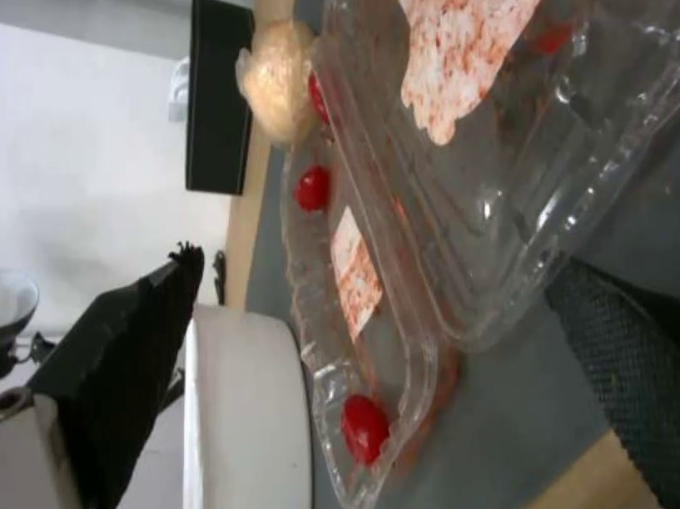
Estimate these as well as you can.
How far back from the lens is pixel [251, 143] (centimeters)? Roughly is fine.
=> 64 centimeters.
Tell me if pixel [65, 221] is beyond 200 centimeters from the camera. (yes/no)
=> No.
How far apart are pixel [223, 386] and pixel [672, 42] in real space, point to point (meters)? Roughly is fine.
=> 0.29 meters.
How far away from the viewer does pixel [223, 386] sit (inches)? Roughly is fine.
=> 12 inches.
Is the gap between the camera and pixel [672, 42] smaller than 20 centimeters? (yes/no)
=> Yes.
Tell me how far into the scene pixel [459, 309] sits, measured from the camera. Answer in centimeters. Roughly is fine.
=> 17 centimeters.
